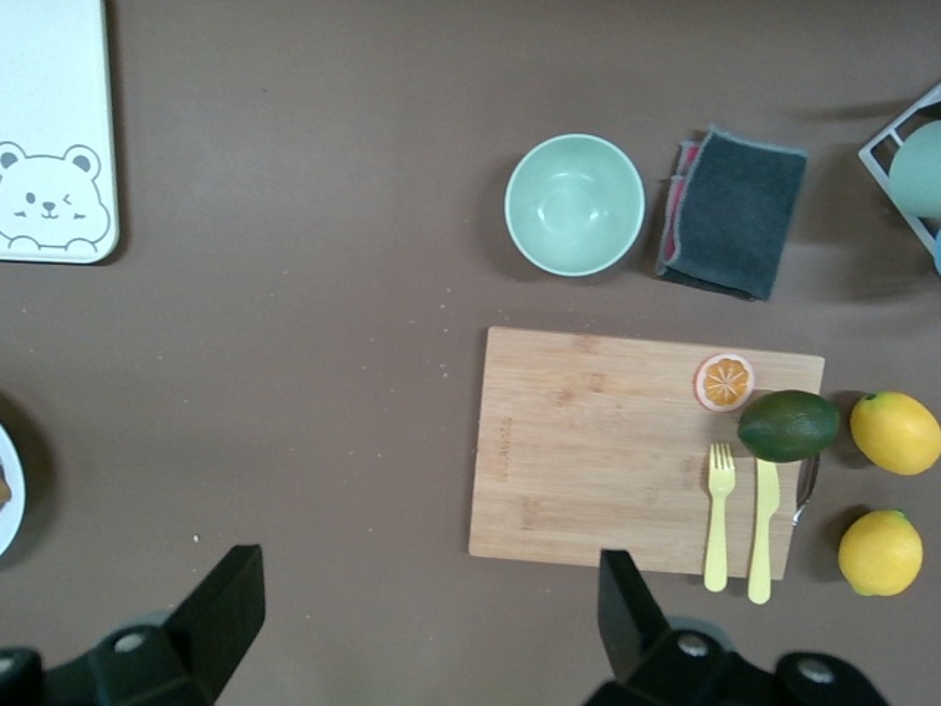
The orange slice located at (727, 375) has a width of 2.2 inches.
